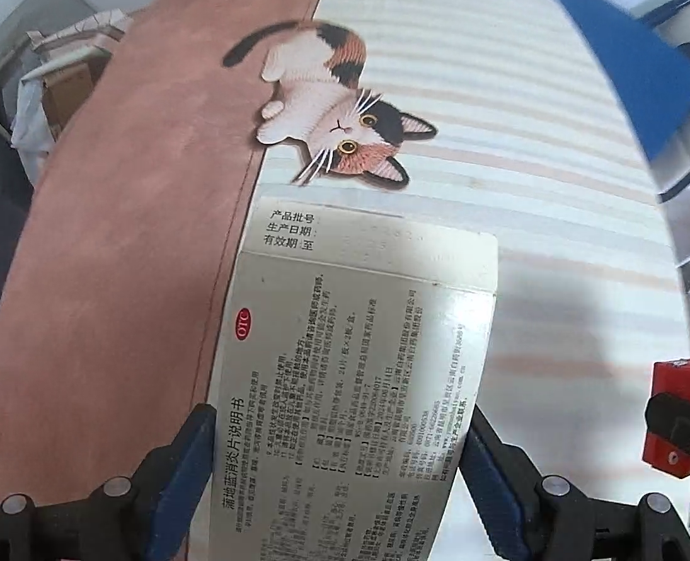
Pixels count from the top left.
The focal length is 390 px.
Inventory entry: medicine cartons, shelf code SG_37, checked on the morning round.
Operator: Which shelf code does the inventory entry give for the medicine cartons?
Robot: Shelf code SG_37
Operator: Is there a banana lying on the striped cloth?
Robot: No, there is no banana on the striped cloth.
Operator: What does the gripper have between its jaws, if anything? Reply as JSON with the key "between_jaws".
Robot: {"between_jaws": "white box with Chinese text"}
Operator: quick check: the point at <553, 40> or the point at <621, 60> closer to cam?
Robot: The point at <553, 40>
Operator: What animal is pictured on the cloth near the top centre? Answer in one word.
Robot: Cat
